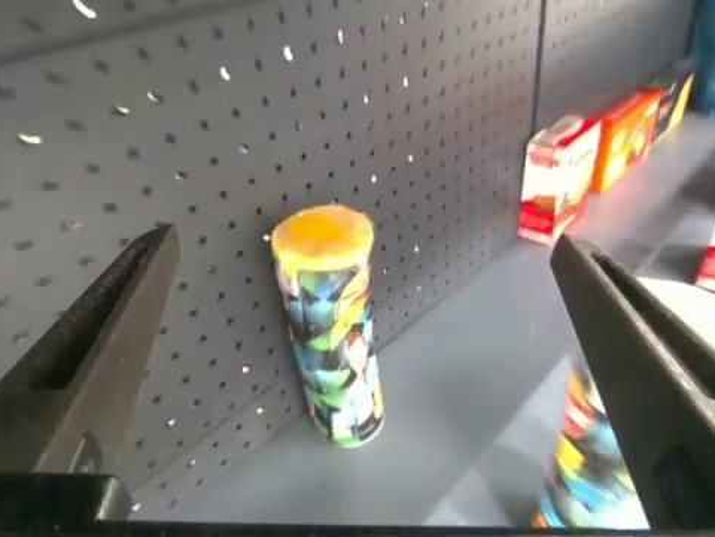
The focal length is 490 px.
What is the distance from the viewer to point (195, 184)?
319 mm

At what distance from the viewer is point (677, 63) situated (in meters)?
0.93

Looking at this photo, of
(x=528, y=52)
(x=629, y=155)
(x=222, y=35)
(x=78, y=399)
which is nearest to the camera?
(x=78, y=399)

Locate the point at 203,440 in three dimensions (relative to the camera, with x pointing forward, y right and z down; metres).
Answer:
(0.389, -0.126, 0.141)

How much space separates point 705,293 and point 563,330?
0.565 ft

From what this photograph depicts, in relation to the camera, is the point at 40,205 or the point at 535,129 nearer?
the point at 40,205

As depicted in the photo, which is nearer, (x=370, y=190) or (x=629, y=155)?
(x=370, y=190)

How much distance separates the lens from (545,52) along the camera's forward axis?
0.59m

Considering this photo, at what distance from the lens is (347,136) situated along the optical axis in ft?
1.34

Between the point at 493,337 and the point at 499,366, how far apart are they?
44 millimetres

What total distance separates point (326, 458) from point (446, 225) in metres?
0.28

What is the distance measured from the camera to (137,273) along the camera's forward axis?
0.10 metres

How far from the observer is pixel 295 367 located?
444 mm

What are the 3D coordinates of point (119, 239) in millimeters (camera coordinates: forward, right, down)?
(294, -148, -18)

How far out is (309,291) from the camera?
335 mm

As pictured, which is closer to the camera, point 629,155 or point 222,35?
point 222,35

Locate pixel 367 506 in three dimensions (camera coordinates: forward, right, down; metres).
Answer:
(0.386, 0.007, 0.190)

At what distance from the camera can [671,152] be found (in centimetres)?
87.2

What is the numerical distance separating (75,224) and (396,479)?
1.023 feet

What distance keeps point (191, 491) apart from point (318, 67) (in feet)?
1.16

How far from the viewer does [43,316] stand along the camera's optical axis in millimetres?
275

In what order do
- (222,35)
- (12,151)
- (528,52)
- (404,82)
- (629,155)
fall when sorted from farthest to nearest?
(629,155)
(528,52)
(404,82)
(222,35)
(12,151)

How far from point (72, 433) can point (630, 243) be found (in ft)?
2.30
